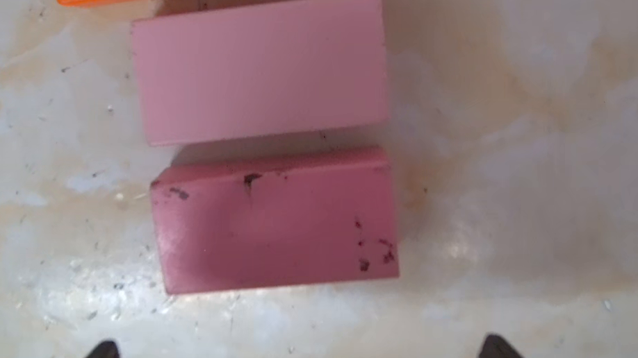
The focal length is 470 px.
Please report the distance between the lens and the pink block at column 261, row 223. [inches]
~4.6in
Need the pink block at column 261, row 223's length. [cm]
~6.0cm
